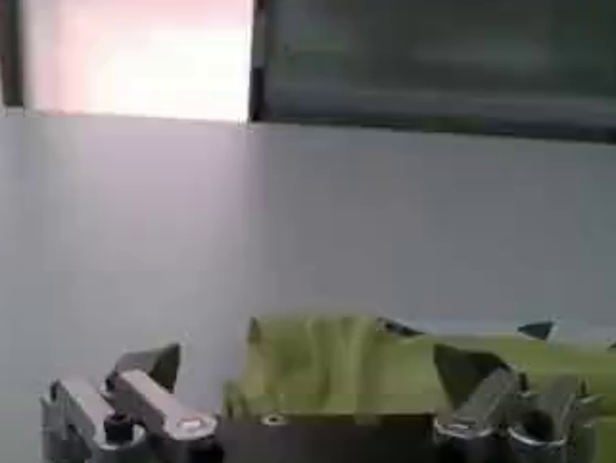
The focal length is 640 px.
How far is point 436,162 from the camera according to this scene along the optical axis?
584mm

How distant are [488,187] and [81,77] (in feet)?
4.962

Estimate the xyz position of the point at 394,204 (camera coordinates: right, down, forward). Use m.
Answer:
(0.063, -0.020, 0.472)

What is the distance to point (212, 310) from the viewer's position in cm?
31.3

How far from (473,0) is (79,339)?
146.4 centimetres

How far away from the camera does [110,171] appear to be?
48.7 cm

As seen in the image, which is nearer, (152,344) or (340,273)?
(152,344)

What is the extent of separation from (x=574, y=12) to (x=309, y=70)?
0.700 metres

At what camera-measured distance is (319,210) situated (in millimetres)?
451

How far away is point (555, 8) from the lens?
1.539 m

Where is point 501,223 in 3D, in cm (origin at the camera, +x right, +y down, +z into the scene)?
(13.6, -0.6, 45.7)

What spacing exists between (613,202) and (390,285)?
264 mm

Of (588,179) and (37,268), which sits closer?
(37,268)

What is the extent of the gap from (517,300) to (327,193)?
0.592ft

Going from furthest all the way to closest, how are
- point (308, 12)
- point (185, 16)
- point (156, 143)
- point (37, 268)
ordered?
point (185, 16)
point (308, 12)
point (156, 143)
point (37, 268)

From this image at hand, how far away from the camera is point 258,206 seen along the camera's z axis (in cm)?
44.9

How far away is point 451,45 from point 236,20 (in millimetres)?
577

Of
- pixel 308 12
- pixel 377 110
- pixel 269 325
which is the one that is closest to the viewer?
pixel 269 325

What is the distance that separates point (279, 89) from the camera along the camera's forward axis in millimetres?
1197

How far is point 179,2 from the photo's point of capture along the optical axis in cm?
167.4

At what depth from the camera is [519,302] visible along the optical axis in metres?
0.349

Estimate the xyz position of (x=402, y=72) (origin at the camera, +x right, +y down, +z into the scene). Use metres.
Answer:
(0.204, -0.350, 1.390)

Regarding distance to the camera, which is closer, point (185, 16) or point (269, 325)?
point (269, 325)
